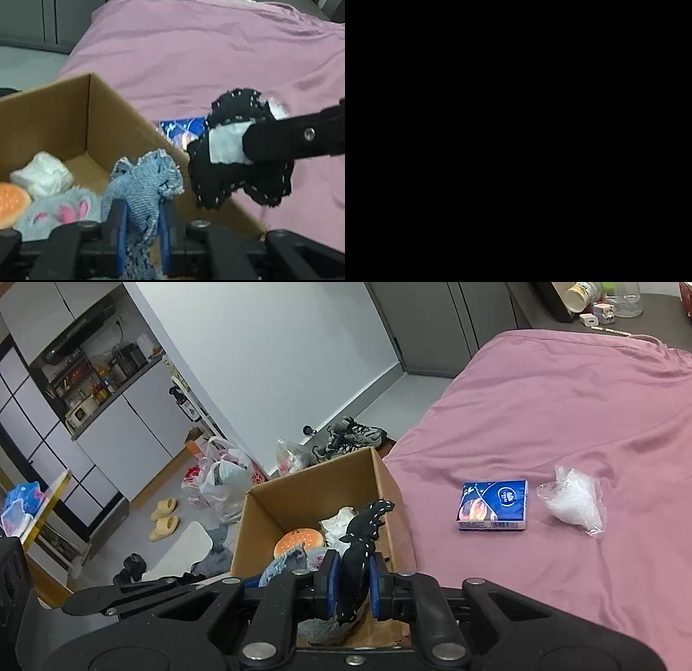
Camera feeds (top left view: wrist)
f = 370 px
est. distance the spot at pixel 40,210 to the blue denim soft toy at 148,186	13.0cm
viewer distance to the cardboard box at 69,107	31.5cm
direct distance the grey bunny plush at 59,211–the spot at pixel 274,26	53.3cm
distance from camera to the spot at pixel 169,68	50.5cm
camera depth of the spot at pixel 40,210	24.2cm
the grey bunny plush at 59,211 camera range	24.6cm
